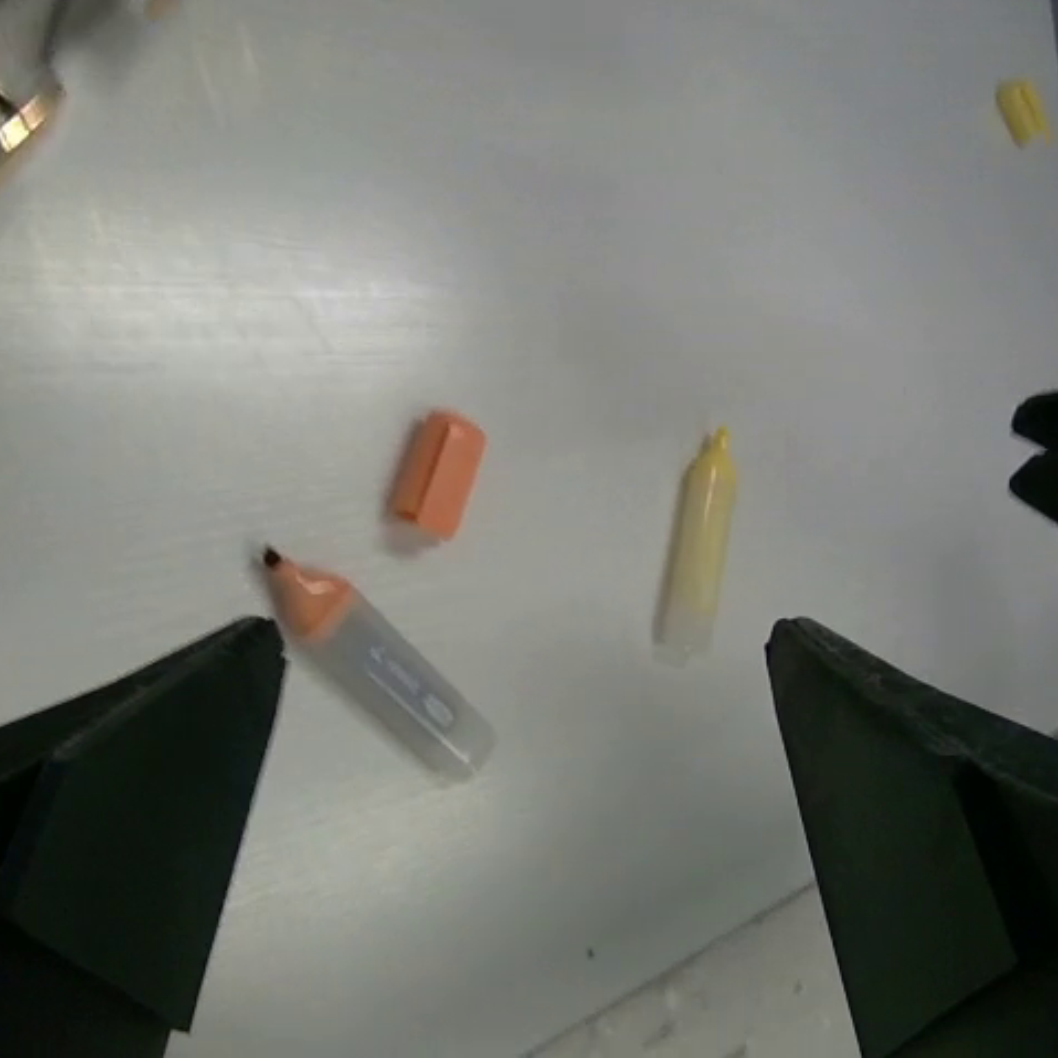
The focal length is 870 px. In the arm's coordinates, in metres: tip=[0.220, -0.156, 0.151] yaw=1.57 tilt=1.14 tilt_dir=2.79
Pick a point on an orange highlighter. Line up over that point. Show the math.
Orange highlighter: at (336, 626)
Where the gripper would land: (252, 645)
Error right in the image ≈ 0.024 m
Error up in the image ≈ 0.006 m
Image right, in the arm's axes = (cos(yaw), sin(yaw)) = (cos(1.57), sin(1.57)) = (0.001, 1.000)
Image up, in the arm's axes = (-sin(yaw), cos(yaw)) = (-1.000, 0.001)
Move = error right × image right + error up × image up = 0.024 × (0.001, 1.000) + 0.006 × (-1.000, 0.001) = (-0.006, 0.024) m
Goal = tip + move = (0.220, -0.156) + (-0.006, 0.024) = (0.214, -0.132) m
Distance to move = √((-0.006)² + 0.024²) = 0.025 m
Lined up before the move (within 0.02 m)? 0.025 ≥ 0.02, so no
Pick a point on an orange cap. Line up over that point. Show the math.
Orange cap: at (434, 484)
Where the gripper would land: (252, 645)
Error right in the image ≈ 0.054 m
Error up in the image ≈ 0.054 m
Image right, in the arm's axes = (cos(yaw), sin(yaw)) = (cos(1.57), sin(1.57)) = (0.001, 1.000)
Image up, in the arm's axes = (-sin(yaw), cos(yaw)) = (-1.000, 0.001)
Move = error right × image right + error up × image up = 0.054 × (0.001, 1.000) + 0.054 × (-1.000, 0.001) = (-0.054, 0.054) m
Goal = tip + move = (0.220, -0.156) + (-0.054, 0.054) = (0.166, -0.102) m
Distance to move = √((-0.054)² + 0.054²) = 0.076 m
Lined up before the move (within 0.02 m)? 0.076 ≥ 0.02, so no
